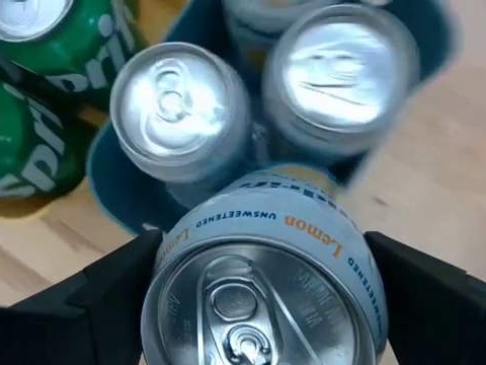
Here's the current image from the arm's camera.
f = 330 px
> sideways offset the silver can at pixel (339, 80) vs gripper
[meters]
Right 0.035 meters.
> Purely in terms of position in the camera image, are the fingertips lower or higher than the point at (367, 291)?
Higher.
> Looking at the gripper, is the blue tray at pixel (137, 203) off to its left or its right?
Left.
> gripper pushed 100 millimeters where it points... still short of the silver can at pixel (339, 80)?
No.
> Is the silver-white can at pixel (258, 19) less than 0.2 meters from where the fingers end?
Yes.
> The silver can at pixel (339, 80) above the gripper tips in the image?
Yes.
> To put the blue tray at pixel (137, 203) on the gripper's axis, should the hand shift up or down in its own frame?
Down.
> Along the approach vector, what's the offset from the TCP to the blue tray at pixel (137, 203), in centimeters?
Approximately 9.5 centimeters.
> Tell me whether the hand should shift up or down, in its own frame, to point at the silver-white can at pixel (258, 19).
Up.
